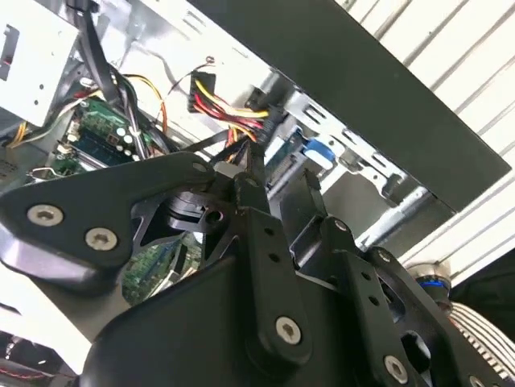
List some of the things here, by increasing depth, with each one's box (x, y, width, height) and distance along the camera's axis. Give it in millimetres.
- black cable connector: [255, 106, 30, 42], 157 mm
- red and yellow wire: [195, 80, 74, 39], 168 mm
- black cable connector: [187, 71, 29, 43], 185 mm
- black cable: [66, 0, 55, 104], 185 mm
- black cable: [113, 69, 37, 91], 251 mm
- black cable: [146, 126, 34, 28], 283 mm
- black cable: [183, 130, 46, 22], 297 mm
- green circuit board: [43, 99, 157, 206], 330 mm

